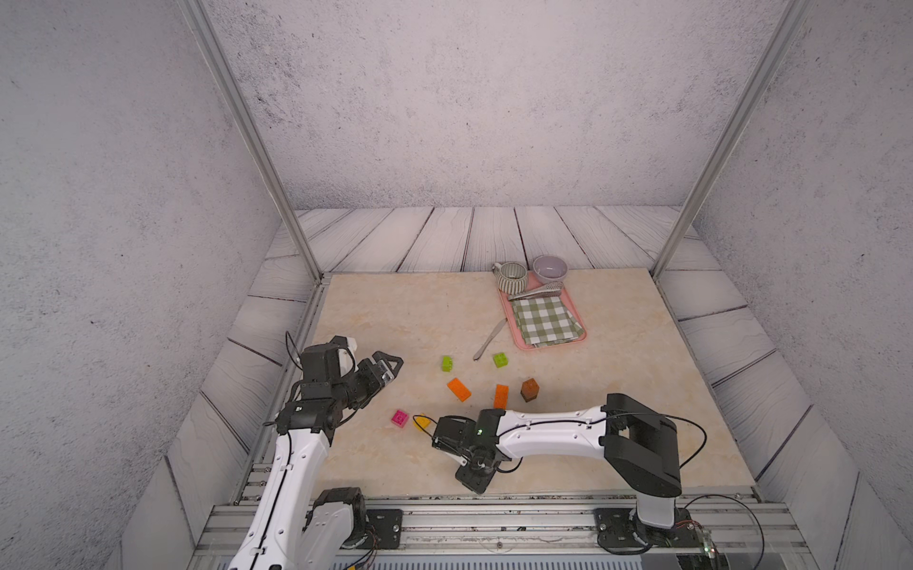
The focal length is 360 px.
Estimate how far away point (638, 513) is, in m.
0.628
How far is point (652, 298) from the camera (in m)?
1.177
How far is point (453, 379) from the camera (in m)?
0.973
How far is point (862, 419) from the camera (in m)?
0.621
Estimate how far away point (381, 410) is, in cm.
92.1
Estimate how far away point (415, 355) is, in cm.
102.7
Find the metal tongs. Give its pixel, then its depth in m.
(551, 289), 1.128 m
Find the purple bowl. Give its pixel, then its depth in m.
(551, 269), 1.204 m
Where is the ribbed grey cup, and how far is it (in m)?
(512, 277), 1.129 m
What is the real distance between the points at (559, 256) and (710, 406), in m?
0.606
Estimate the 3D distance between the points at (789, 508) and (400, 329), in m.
1.012
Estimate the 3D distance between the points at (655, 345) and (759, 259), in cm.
33.9
